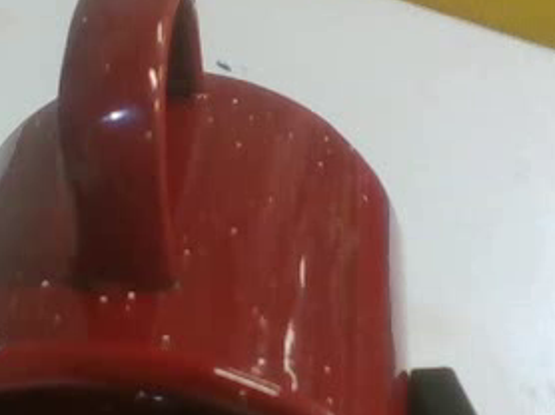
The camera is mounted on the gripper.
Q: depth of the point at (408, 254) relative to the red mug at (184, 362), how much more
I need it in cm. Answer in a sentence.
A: Along the optical axis, the point at (408, 254) is offset behind the red mug at (184, 362) by 36.9 centimeters.
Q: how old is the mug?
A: can't tell from a photo
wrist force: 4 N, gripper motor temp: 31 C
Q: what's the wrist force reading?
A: The wrist force reads 4 N.
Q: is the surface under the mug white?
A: yes, it's white
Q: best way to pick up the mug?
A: Grip it firmly by the handle and keep it upright in case there's something inside.
